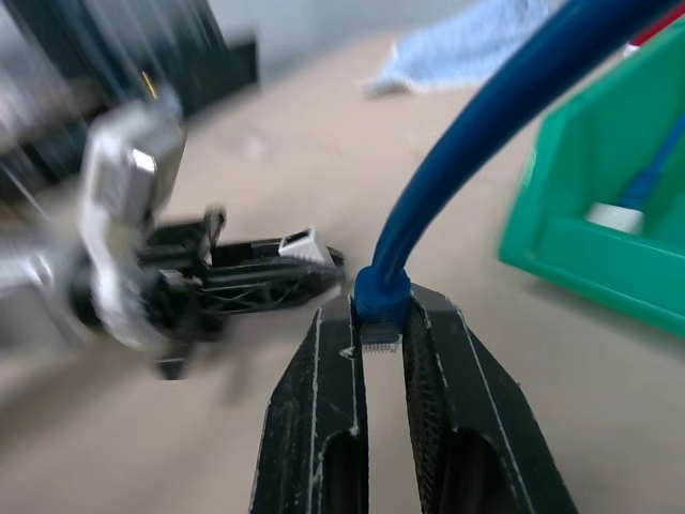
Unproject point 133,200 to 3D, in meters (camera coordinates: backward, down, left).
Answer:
(-0.192, -0.026, 0.093)

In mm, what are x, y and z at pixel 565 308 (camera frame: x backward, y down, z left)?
(-180, 22, -98)

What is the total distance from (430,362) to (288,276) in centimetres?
14.8

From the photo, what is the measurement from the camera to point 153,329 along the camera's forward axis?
0.209 meters

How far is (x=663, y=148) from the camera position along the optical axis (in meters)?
0.218

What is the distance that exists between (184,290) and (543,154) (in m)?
0.176

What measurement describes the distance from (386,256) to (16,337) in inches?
9.00

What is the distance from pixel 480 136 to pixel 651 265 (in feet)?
0.437

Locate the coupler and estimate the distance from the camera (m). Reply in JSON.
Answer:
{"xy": [300, 244], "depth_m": 0.225}

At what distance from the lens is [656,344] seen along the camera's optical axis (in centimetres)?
15.4

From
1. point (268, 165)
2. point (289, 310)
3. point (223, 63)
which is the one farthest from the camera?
point (223, 63)

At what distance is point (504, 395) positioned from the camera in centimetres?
6.3

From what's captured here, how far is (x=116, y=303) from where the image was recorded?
0.197m

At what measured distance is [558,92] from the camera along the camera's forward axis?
0.047 metres

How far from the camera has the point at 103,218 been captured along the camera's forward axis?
0.190 m

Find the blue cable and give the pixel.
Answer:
(482, 129)

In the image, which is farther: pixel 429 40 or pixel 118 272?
pixel 429 40

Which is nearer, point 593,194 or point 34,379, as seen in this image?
point 593,194

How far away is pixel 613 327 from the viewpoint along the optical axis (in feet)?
0.543
